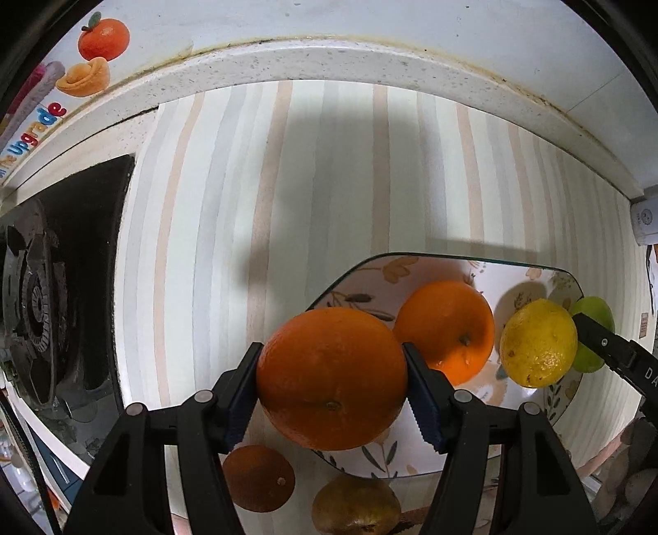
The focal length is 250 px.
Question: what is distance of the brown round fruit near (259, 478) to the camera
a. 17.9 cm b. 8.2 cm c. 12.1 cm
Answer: c. 12.1 cm

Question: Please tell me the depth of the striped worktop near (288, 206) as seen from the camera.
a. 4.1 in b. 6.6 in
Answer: b. 6.6 in

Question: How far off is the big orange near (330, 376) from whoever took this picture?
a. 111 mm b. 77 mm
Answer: b. 77 mm

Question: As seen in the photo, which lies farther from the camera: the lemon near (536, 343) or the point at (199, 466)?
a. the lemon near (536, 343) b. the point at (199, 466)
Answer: a. the lemon near (536, 343)

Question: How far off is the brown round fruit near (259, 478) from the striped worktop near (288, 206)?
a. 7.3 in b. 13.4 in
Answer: a. 7.3 in

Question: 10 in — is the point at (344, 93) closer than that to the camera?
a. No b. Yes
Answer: b. Yes

